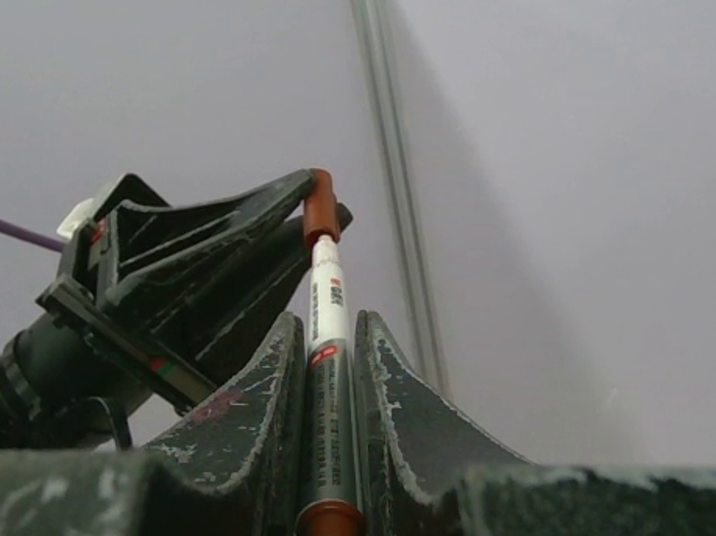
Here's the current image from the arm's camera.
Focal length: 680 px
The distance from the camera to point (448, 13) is 0.86 metres.
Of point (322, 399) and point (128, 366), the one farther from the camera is point (128, 366).
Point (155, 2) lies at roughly 0.74 metres from the camera.
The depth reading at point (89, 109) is 0.69 metres.
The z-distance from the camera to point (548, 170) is 0.80 metres.
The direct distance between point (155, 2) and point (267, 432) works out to 0.76 metres.
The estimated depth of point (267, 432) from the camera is 0.09 metres.
